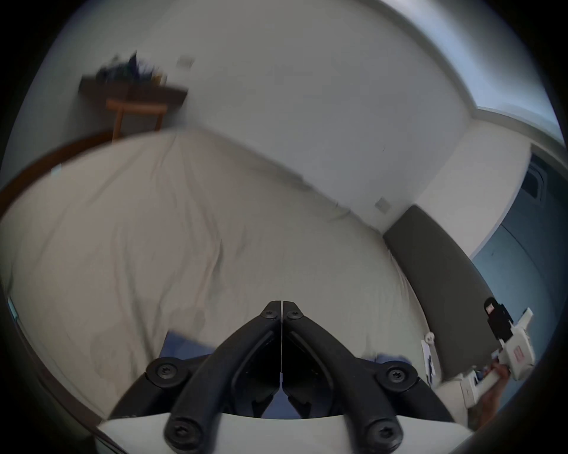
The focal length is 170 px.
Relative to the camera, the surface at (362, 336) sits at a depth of 16.6 inches.
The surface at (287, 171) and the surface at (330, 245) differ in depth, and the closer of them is the surface at (330, 245).
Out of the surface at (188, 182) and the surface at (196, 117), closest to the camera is the surface at (188, 182).
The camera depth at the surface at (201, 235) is 14.4 inches.
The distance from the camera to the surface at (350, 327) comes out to 16.6 inches.
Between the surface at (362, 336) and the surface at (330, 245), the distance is 15.3 inches.
